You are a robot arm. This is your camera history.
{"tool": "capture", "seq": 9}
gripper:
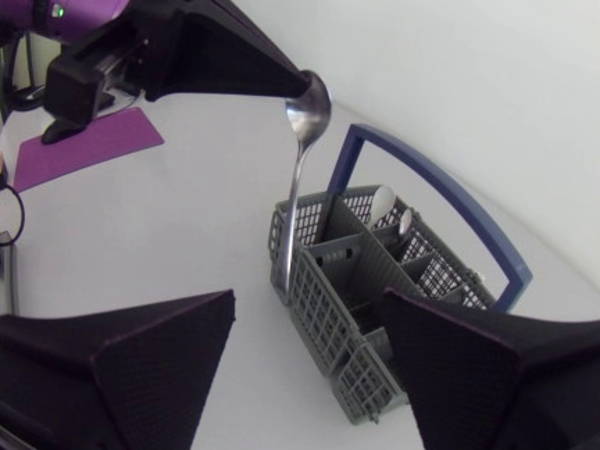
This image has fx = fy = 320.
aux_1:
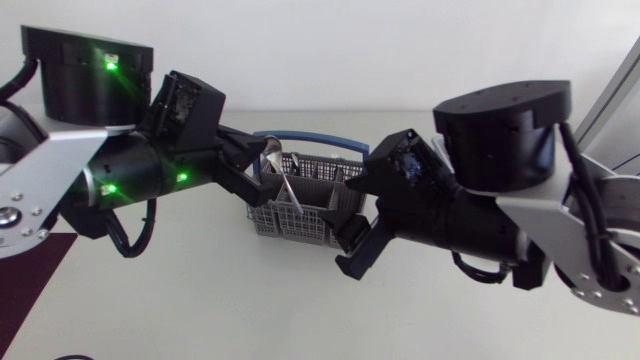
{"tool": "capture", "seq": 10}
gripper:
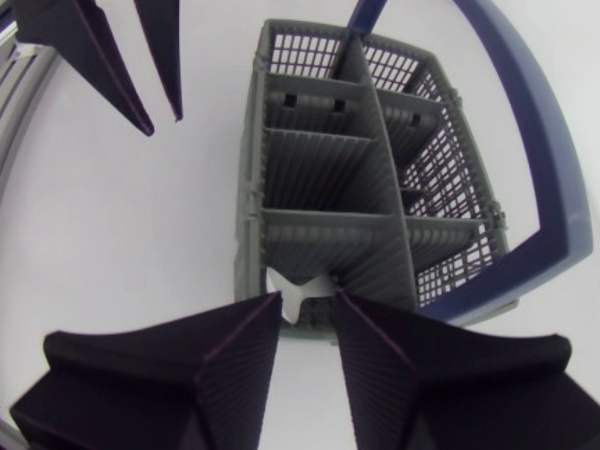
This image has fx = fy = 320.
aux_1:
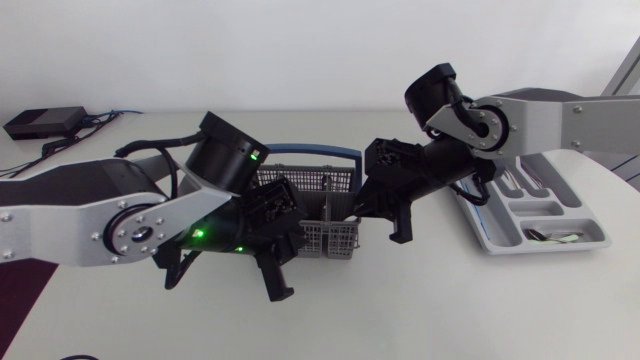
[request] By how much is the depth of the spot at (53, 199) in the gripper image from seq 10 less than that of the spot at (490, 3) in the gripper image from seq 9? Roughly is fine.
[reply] 24 cm.
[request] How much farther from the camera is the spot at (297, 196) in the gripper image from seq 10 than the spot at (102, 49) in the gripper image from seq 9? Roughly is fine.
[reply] 14 cm.
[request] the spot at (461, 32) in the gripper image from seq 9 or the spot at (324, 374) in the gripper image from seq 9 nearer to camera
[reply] The spot at (324, 374) in the gripper image from seq 9.
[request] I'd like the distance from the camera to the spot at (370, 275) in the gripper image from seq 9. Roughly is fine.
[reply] Roughly 32 cm.
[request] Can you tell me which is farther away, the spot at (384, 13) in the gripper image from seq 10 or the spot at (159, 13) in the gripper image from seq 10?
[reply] The spot at (384, 13) in the gripper image from seq 10.
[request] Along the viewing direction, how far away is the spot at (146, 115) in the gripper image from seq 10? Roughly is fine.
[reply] Roughly 12 cm.
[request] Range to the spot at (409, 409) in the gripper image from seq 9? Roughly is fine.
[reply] Roughly 28 cm.
